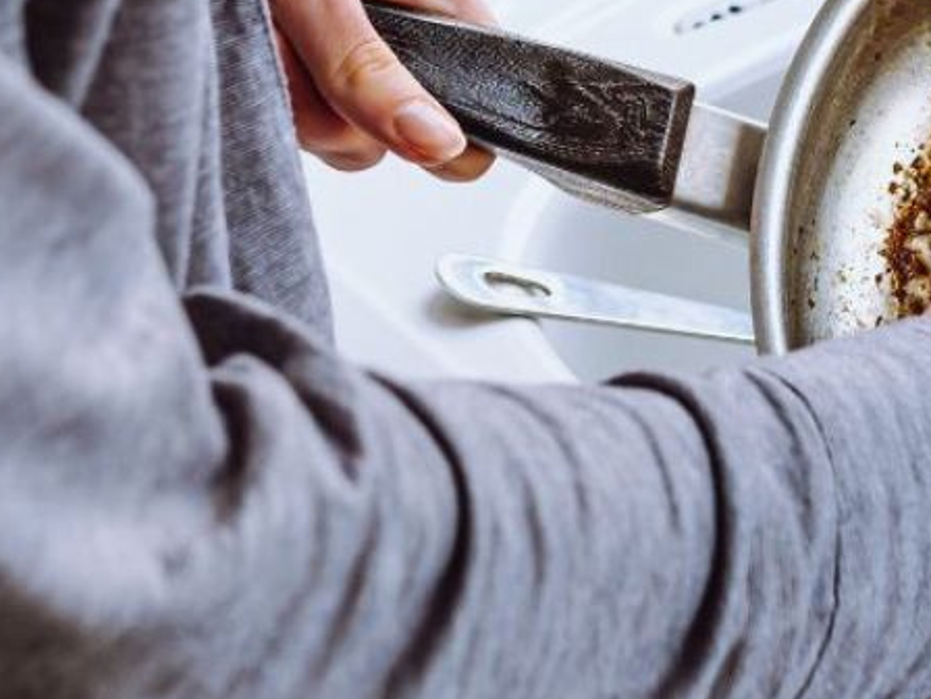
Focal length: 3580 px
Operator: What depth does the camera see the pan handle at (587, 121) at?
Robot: roughly 0.981 meters
